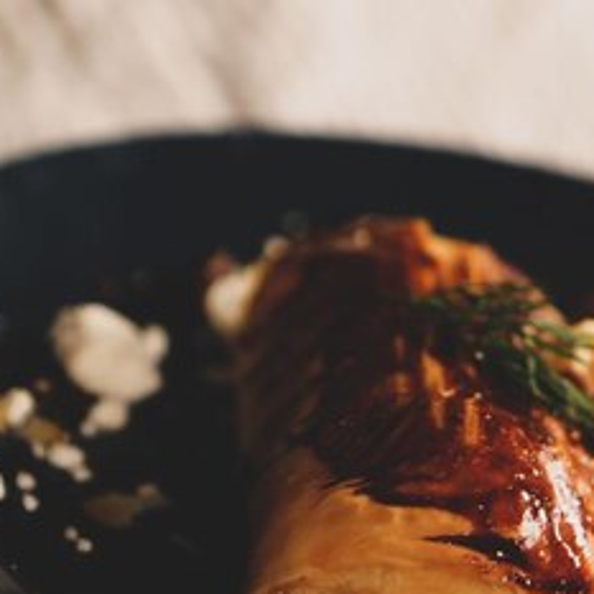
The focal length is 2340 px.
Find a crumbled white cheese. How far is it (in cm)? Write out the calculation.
Location: (108, 353)
Edge pixels: (54, 322), (159, 381)
Span in pixels = sqrt((159 - 54)^2 + (381 - 322)^2) = 120 px
Physical span: about 2.0 cm
Distance from the camera = focal length * physical span / span in pixels = 2340 * 2.0 / 120 = 39.0 cm
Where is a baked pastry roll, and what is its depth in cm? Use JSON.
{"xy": [406, 485], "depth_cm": 34.9}
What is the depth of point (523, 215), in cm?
45.0
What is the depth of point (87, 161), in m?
0.410
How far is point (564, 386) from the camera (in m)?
0.365
